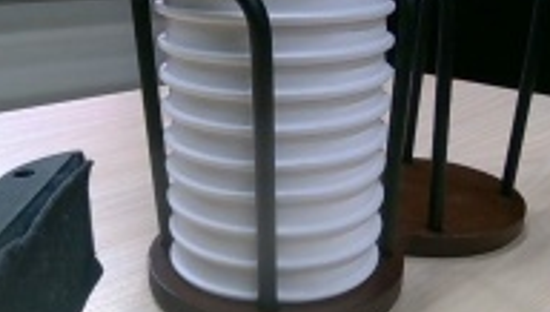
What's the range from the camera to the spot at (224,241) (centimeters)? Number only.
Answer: 22.4
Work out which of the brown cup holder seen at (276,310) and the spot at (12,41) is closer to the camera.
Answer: brown cup holder seen at (276,310)
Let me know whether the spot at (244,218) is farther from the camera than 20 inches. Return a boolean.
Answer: false
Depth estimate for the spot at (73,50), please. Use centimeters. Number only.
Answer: 158.7
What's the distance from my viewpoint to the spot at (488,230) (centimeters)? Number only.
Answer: 29.3
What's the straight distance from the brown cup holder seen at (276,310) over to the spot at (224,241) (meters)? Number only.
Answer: 0.030
